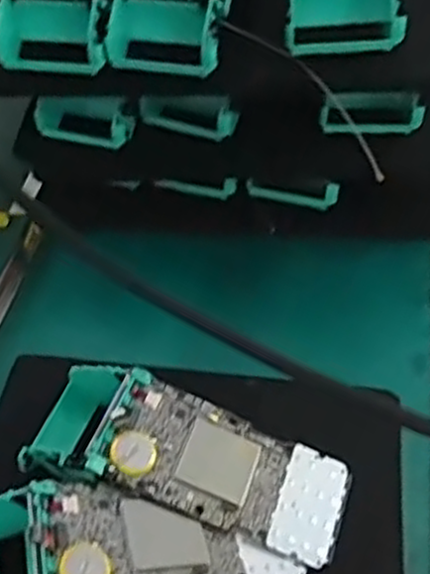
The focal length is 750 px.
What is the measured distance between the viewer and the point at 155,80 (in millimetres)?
498

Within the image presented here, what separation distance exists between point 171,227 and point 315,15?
188 mm

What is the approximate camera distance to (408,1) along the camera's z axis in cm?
48.8

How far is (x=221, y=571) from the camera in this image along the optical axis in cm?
36.8

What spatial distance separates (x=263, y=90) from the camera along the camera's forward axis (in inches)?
21.30

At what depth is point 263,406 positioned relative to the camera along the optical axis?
18.69 inches

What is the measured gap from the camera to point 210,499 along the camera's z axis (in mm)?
389

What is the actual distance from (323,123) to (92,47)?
0.170 metres

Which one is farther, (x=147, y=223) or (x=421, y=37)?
(x=147, y=223)

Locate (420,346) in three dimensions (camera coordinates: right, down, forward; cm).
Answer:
(13.8, 4.1, 51.0)

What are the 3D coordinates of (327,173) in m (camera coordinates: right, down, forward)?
(0.082, -0.082, 0.566)

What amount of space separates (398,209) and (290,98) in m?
0.115

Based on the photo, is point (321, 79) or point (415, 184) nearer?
point (321, 79)

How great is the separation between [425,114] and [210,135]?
0.491 feet

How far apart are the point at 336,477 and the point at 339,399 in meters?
0.063

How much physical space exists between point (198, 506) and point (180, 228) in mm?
265

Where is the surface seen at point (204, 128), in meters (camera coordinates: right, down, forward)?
(-0.008, -0.110, 0.541)

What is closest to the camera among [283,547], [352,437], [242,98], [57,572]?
[57,572]

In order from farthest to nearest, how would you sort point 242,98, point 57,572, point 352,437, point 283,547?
point 242,98 → point 352,437 → point 283,547 → point 57,572

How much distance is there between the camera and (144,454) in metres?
0.394

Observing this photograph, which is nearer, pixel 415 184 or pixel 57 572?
pixel 57 572

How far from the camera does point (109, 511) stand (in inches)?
14.81

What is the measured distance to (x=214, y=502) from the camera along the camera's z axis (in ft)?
1.275
